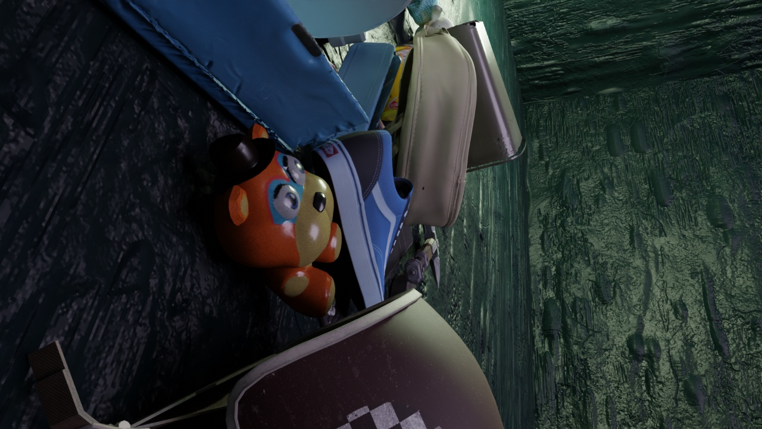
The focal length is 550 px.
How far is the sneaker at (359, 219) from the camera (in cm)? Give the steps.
Edges: (347, 134), (382, 301)
Physical span across the view ≈ 18.1 cm
Span in the image = √((382 - 347)² + (301 - 134)²) = 171 px
Distance from the camera = focal length · physical span / span in the image = 550 · 18.1 / 171 = 58.2 cm
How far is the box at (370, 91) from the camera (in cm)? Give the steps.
Edges: (377, 42), (343, 135)
Physical span across the view ≈ 11.6 cm
Span in the image = √((377 - 343)² + (135 - 42)²) = 99 px
Distance from the camera = focal length · physical span / span in the image = 550 · 11.6 / 99 = 64.4 cm
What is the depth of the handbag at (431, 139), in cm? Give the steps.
Edges: (445, 31), (426, 224)
Physical span across the view ≈ 25.4 cm
Span in the image = √((445 - 426)² + (224 - 31)²) = 194 px
Distance from the camera = focal length · physical span / span in the image = 550 · 25.4 / 194 = 72.0 cm
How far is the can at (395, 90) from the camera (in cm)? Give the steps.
Edges: (404, 44), (386, 122)
Physical span across the view ≈ 12.1 cm
Span in the image = √((404 - 386)² + (122 - 44)²) = 80 px
Distance from the camera = focal length · physical span / span in the image = 550 · 12.1 / 80 = 83.2 cm
